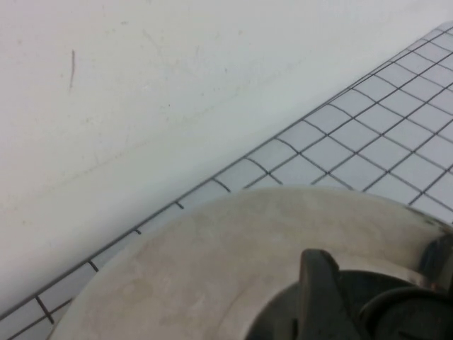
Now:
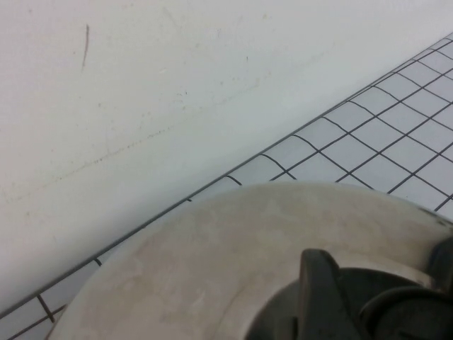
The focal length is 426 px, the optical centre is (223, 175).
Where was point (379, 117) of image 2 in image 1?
[356, 118]
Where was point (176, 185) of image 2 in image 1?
[163, 190]
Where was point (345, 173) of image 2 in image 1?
[324, 173]
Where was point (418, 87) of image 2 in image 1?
[394, 88]
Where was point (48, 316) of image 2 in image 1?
[46, 316]
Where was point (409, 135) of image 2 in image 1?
[385, 135]
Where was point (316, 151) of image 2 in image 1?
[296, 153]
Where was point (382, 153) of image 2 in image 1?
[359, 153]
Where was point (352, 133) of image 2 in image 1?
[330, 135]
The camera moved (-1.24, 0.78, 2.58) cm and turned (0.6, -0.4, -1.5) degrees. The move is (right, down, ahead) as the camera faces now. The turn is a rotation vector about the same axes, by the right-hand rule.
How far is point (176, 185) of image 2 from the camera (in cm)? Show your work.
Match in image 1: (163, 190)
Lens distortion: small
With the camera's turn undone = (163, 190) rotated by (-0.6, 0.4, 1.5) degrees = (166, 193)
Parallax in x = 166 - 176 = -10 px
Pixels from centre = 166 - 223 = -57 px
Depth = (focal length · move right - pixels from centre · move ahead) / parallax = (426 · (-1.24) - (-57) · 2.58) / (-10) = (-528.24 - (-147.06)) / (-10) = -381.18 / (-10) = 38.1 cm
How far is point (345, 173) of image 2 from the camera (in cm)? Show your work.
Match in image 1: (324, 173)
Lens distortion: small
With the camera's turn undone = (324, 173) rotated by (-0.6, 0.4, 1.5) degrees = (327, 180)
Parallax in x = 327 - 345 = -18 px
Pixels from centre = 327 - 223 = 104 px
Depth = (focal length · move right - pixels from centre · move ahead) / parallax = (426 · (-1.24) - 104 · 2.58) / (-18) = (-528.24 - 268.32) / (-18) = -796.56 / (-18) = 44.3 cm
